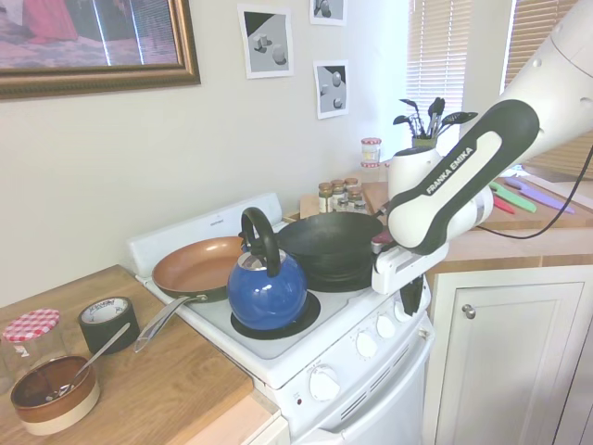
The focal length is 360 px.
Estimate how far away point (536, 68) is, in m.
0.39
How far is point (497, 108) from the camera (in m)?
0.41
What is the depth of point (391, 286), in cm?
66.6
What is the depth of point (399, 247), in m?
0.68
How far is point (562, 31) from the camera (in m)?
0.37
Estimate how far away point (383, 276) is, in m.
0.65
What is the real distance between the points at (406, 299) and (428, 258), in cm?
9.9
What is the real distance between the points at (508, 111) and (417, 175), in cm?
21.4
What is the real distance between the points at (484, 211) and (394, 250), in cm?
17.0
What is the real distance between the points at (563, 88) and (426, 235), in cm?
22.4
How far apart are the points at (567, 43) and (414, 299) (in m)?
0.51
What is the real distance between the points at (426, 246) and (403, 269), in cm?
16.8
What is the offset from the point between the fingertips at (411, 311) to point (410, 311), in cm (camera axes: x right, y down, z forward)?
-0.8, -0.3, -1.3
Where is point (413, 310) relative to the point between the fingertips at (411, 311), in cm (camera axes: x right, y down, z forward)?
-0.2, -0.8, -1.8
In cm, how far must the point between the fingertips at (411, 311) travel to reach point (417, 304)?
2.5
